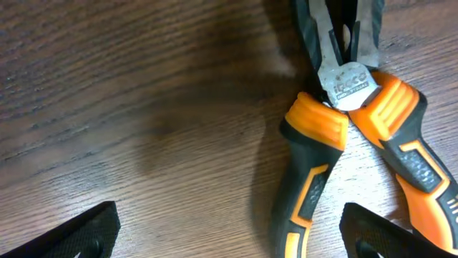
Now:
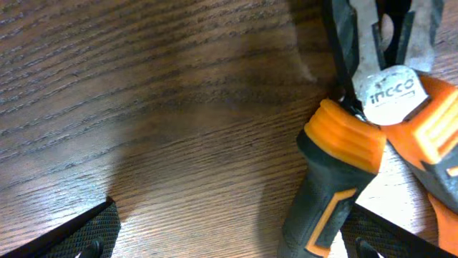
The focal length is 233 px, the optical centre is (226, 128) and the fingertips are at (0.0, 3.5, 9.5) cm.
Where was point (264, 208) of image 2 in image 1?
[255, 191]
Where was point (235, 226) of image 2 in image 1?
[230, 208]
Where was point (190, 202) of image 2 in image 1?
[191, 186]
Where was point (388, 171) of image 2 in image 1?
[361, 155]
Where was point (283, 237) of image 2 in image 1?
[271, 216]
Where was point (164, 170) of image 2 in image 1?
[169, 157]
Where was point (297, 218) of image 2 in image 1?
[282, 195]
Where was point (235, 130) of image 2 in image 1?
[229, 120]
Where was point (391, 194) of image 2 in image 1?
[364, 175]
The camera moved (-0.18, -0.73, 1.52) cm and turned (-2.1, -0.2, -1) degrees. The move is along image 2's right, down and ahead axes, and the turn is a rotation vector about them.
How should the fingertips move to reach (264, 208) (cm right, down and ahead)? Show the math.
Same point in image 1: (255, 191)
Lens distortion: small
Without the rotation = (255, 191) rotated by (2.1, 0.2, 1) degrees = (255, 182)
Disparity in y = 182 − 208 = -26 px
Pixels from centre = 182 − 128 = 54 px
Depth = (focal length × move down − pixels from centre × move ahead) ÷ disparity = (233 × (-0.73) − 54 × 1.52) ÷ (-26) = (-170.09 − 82.08) ÷ (-26) = -252.17 ÷ (-26) = 9.7 cm
Right of the camera = (x − centre x) × depth ÷ focal length = (264 − 226) × 9.7 ÷ 233 = 1.6 cm
Down from the camera = (y − centre y) × depth ÷ focal length = (208 − 128) × 9.7 ÷ 233 = 3.3 cm
Offset = (right, down, depth) − fingertips = (1.6, 3.3, 9.7) − (0.0, 3.5, 9.5) = (1.6, -0.2, 0.2) cm
Is that point where the fingertips would close? yes
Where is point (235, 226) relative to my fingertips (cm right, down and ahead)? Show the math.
Same point in image 1: (230, 208)
Lens distortion: small
Without the rotation = (230, 208) rotated by (2.1, 0.2, 1) degrees = (229, 199)
Disparity in y = 199 − 226 = -27 px
Pixels from centre = 199 − 128 = 71 px
Depth = (focal length × move down − pixels from centre × move ahead) ÷ disparity = (233 × (-0.73) − 71 × 1.52) ÷ (-27) = (-170.09 − 107.92) ÷ (-27) = -278.01 ÷ (-27) = 10.3 cm
Right of the camera = (x − centre x) × depth ÷ focal length = (235 − 226) × 10.3 ÷ 233 = 0.4 cm
Down from the camera = (y − centre y) × depth ÷ focal length = (226 − 128) × 10.3 ÷ 233 = 4.3 cm
Offset = (right, down, depth) − fingertips = (0.4, 4.3, 10.3) − (0.0, 3.5, 9.5) = (0.4, 0.8, 0.8) cm
Is that point where the fingertips would close? maybe
